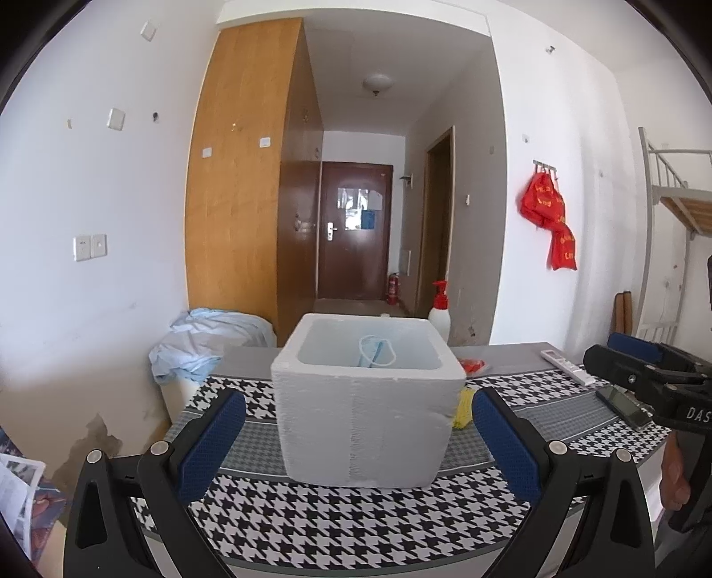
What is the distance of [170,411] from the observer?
110.2cm

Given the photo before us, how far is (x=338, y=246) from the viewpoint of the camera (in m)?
3.900

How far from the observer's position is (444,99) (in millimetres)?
1958

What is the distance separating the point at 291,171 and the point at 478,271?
1.417 m

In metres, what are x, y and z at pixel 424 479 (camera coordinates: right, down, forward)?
(0.077, 0.198, 0.269)

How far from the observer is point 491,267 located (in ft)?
4.994

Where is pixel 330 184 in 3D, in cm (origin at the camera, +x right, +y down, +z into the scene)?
(-39.7, -180.4, 363.8)

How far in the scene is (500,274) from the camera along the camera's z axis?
142.5 cm

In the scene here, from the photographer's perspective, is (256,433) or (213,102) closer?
(256,433)

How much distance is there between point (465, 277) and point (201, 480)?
6.692 ft

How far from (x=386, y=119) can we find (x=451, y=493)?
3784 millimetres

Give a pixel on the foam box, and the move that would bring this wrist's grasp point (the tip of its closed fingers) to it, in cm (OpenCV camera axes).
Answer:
[366,400], offset (0.8, 4.6, 10.4)

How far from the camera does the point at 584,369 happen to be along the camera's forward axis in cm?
53.3

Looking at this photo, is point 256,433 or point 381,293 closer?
point 256,433

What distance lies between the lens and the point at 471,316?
5.883 ft

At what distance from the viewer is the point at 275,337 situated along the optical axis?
152.8cm

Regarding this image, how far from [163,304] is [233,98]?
4.087 feet

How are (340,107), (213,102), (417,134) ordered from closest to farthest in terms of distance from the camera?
(213,102) < (340,107) < (417,134)
